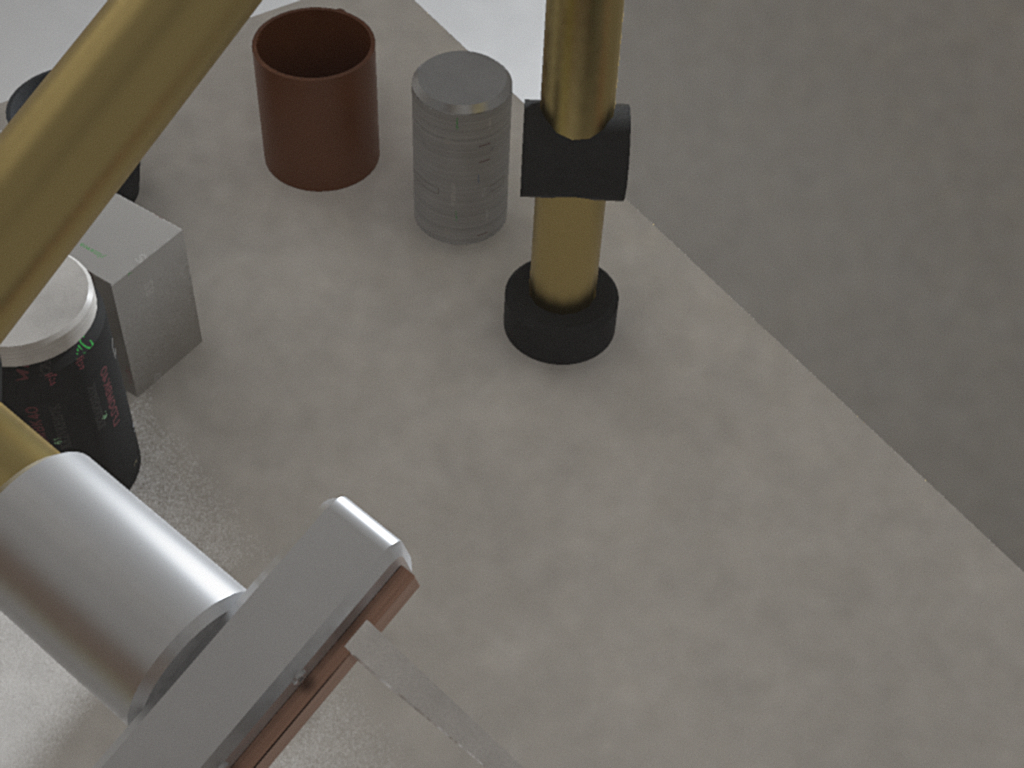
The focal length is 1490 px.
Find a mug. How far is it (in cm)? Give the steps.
Pixel: (317, 113)
Edge pixels: (258, 101), (377, 97)
Size in pixels = √((377 − 258)² + (101 − 97)²) = 119 px
True size ≈ 8.3 cm
Distance from the camera = focal length × true size ÷ size in pixels = 1490 × 8.3 ÷ 119 = 103.9 cm
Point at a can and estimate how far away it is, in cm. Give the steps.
Pixel: (461, 146)
Edge pixels: (462, 51), (462, 244)
Size in pixels = 244 − 51 = 193 px
True size ≈ 13.2 cm
Distance from the camera = focal length × true size ÷ size in pixels = 1490 × 13.2 ÷ 193 = 101.9 cm
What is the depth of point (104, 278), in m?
0.866
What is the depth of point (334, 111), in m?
1.021
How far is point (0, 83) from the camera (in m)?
2.489
